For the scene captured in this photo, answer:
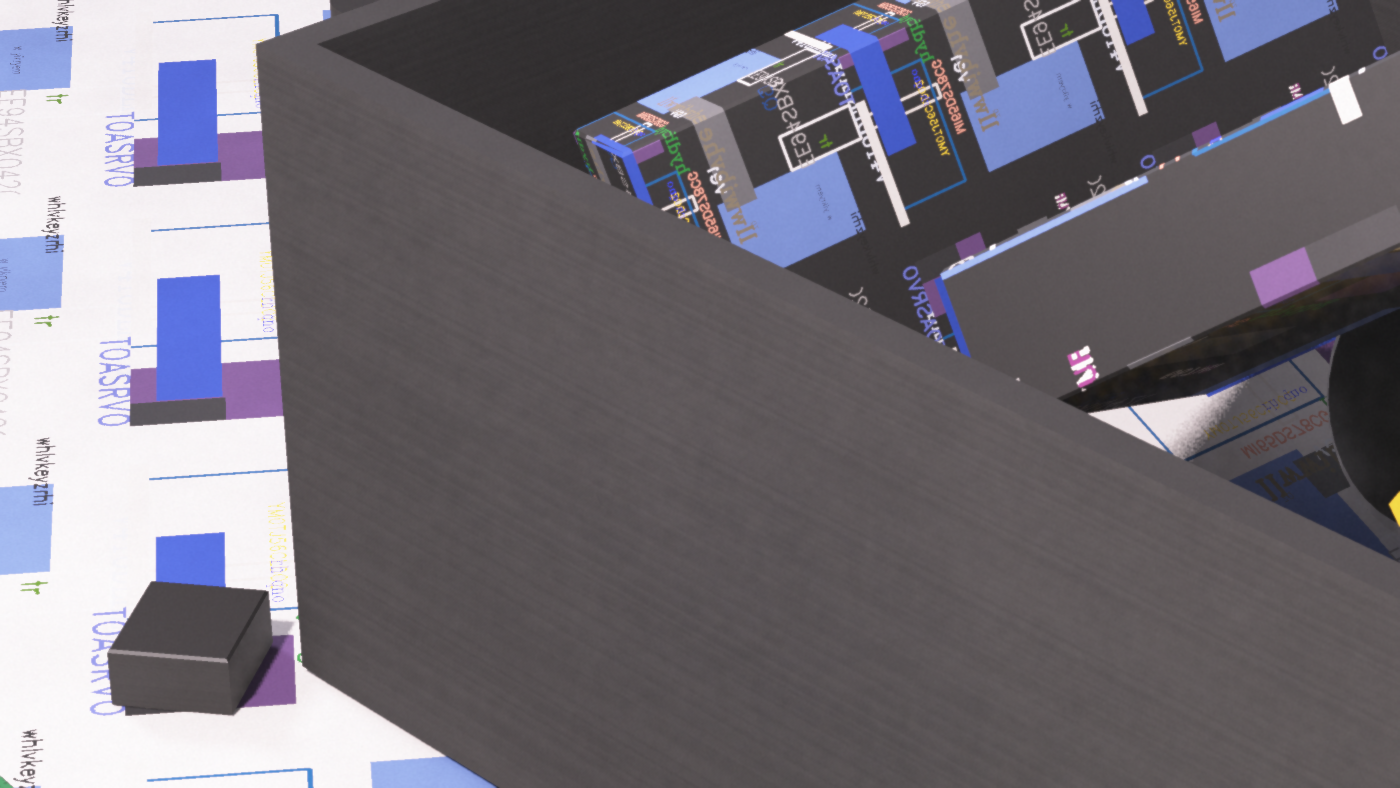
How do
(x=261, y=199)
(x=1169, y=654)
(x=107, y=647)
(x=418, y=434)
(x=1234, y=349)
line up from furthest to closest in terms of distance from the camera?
1. (x=261, y=199)
2. (x=107, y=647)
3. (x=418, y=434)
4. (x=1234, y=349)
5. (x=1169, y=654)

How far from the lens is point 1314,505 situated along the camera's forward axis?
4.069 ft

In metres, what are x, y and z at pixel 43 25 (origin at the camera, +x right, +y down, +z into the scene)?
(-0.210, -0.118, 1.705)

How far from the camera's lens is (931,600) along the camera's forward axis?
112.1 centimetres

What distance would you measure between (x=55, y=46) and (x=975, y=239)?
0.55 metres

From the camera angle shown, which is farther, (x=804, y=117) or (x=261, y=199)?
(x=261, y=199)

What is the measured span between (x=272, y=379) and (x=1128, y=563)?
1.519 feet

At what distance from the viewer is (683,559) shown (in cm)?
118.7

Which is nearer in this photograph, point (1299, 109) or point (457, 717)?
point (1299, 109)

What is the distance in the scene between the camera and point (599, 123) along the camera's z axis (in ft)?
3.99

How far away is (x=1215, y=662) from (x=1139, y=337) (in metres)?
0.10

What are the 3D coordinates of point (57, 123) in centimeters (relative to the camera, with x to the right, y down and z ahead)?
(-19.8, -8.3, 163.7)

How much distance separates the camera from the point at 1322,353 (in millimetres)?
1274

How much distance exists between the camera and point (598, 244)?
1173 millimetres

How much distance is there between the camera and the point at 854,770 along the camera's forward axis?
1.16 m

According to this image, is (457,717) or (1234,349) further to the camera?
(457,717)

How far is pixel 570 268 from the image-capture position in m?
1.19

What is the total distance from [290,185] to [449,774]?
0.488ft

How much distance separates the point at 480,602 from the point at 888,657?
15.1cm

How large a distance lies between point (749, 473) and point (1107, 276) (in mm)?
91

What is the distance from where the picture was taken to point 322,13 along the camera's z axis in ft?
5.60

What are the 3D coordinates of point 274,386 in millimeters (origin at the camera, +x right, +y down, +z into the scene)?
(-118, -2, 1475)

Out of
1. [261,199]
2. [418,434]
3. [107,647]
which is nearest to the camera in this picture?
[418,434]
